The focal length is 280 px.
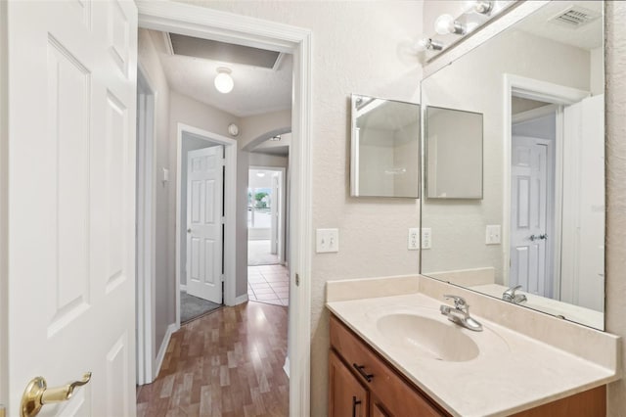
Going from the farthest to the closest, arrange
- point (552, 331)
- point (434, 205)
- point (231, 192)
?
1. point (231, 192)
2. point (434, 205)
3. point (552, 331)

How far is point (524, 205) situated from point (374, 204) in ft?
2.08

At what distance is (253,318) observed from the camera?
3271mm

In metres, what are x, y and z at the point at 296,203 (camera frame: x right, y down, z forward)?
(-0.08, -0.03, 1.38)

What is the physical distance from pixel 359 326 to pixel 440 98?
119 cm

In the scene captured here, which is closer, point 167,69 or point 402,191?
point 402,191

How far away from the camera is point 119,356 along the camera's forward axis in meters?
1.01

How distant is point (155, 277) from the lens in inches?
86.1

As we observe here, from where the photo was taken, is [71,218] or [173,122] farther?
[173,122]

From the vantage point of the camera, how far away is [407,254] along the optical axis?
1.56 metres

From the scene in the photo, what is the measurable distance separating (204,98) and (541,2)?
2912 millimetres

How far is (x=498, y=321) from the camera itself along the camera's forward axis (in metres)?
1.14

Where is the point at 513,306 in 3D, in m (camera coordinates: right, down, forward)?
(0.77, 0.38, 1.10)

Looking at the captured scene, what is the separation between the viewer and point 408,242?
156 centimetres

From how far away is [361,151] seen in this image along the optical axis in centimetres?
145

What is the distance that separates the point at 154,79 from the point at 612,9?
2.43 metres

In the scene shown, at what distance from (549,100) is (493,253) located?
62 cm

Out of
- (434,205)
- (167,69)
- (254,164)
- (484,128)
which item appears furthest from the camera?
(254,164)

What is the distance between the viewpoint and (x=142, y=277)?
2047mm

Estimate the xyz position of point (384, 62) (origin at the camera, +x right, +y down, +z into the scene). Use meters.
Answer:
(0.38, -0.77, 1.50)

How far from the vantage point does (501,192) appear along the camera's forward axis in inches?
47.7

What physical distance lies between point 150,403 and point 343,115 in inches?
85.1

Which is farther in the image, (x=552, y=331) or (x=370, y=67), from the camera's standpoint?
(x=370, y=67)
